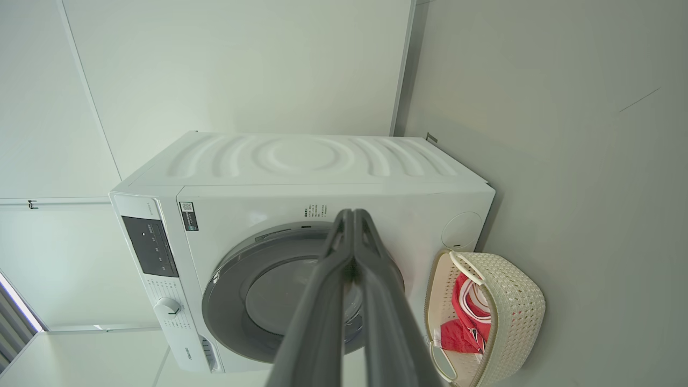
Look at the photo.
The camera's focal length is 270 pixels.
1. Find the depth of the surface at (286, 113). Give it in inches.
40.6 in
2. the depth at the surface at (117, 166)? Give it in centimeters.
103.9 cm
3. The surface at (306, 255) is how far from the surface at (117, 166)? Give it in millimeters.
989 mm
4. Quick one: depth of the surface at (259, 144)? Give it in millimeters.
755 mm
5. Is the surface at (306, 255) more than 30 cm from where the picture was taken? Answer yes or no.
yes
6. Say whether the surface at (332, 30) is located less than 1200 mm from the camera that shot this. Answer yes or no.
yes
